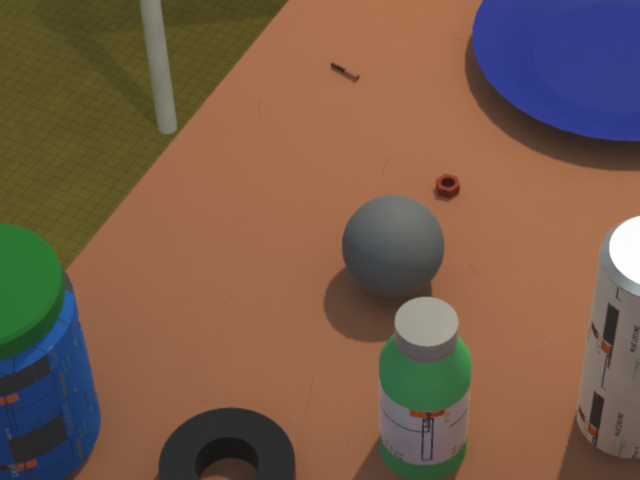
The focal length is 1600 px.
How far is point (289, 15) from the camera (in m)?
1.063
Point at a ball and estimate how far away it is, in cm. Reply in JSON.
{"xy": [393, 246], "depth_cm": 85.6}
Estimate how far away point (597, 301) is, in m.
0.755
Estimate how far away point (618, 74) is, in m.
1.008
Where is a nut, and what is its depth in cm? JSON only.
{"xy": [446, 190], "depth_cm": 94.2}
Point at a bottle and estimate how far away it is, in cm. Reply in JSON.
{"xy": [424, 392], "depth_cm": 76.1}
